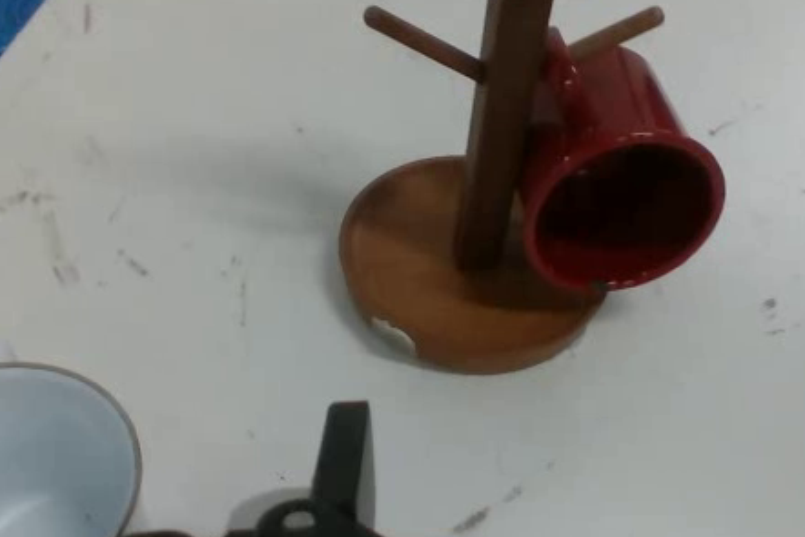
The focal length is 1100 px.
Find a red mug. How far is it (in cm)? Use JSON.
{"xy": [620, 193], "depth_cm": 59.1}
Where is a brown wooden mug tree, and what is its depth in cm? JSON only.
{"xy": [438, 275], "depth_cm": 58.7}
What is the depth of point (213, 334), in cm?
57.0
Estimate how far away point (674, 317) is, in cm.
60.3
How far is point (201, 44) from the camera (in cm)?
71.9
